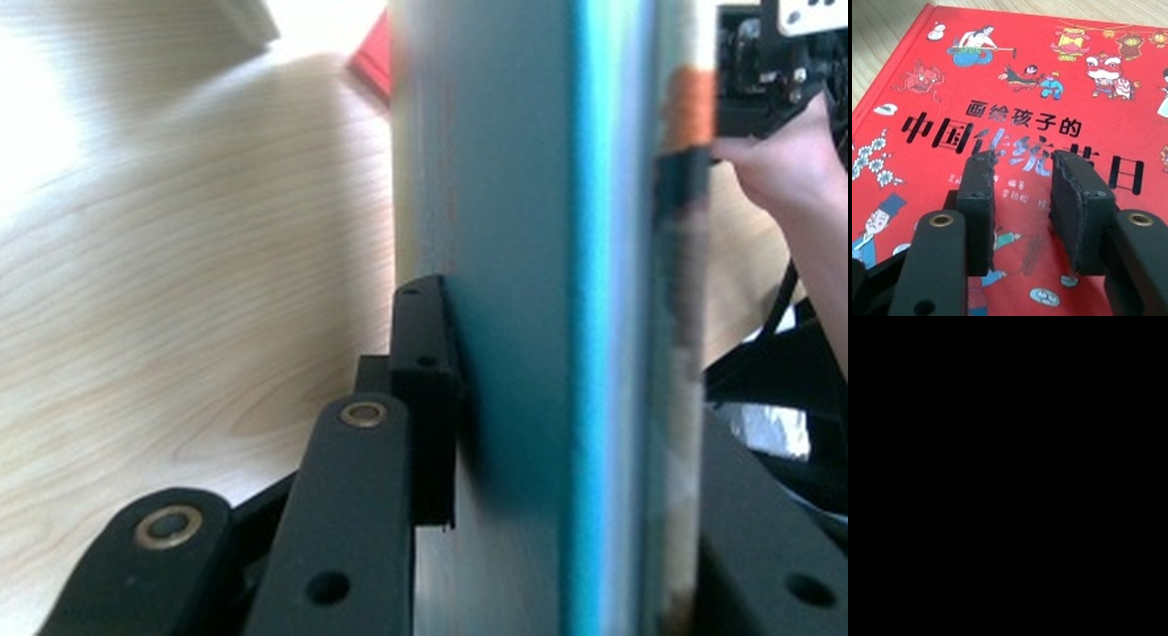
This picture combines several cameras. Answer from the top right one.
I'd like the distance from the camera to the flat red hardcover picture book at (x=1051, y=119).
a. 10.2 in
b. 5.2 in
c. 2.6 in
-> b
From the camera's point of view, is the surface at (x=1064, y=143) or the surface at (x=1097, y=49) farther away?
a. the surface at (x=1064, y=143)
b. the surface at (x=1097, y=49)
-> b
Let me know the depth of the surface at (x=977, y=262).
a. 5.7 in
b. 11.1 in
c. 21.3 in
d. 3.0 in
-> d
